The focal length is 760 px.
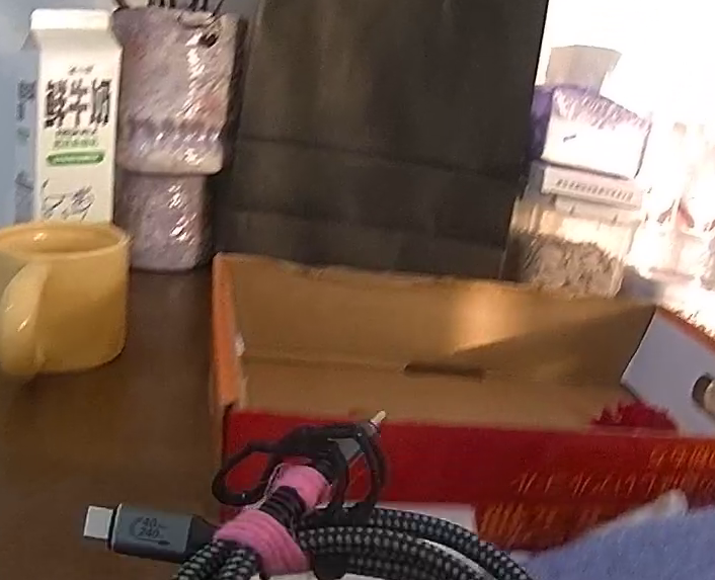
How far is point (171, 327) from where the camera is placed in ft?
1.801

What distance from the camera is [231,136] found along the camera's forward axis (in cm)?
67.4

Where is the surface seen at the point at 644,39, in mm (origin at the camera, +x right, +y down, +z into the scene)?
(307, -282, 753)

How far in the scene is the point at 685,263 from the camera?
2.545 ft

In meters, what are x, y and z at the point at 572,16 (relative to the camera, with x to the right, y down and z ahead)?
(0.224, -0.297, 0.745)

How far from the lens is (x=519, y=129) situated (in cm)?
65.8

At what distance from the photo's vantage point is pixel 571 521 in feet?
1.007

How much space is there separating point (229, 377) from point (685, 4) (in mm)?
705

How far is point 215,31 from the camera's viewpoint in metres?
0.626

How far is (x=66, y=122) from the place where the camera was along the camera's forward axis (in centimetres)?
58.4

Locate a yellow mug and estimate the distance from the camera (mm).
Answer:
(57, 294), 425 mm

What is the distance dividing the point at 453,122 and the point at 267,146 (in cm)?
16.5

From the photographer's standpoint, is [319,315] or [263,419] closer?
[263,419]

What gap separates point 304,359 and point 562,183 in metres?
0.289

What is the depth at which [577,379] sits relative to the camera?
55.1cm

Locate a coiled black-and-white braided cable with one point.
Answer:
(416, 542)

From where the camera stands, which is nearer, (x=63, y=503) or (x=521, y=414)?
(x=63, y=503)

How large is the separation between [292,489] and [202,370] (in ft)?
1.093

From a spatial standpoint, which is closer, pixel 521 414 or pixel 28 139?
pixel 521 414

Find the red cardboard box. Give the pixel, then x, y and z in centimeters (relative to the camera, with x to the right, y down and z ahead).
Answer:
(619, 471), at (11.2, 7.5, 30.3)
